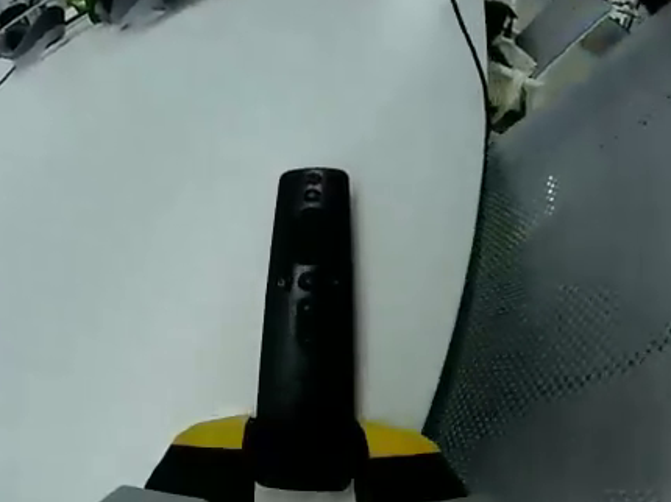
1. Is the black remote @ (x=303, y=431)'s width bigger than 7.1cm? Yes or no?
no
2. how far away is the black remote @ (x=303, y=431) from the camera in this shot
The estimated depth of the black remote @ (x=303, y=431) from the camera is 100mm.
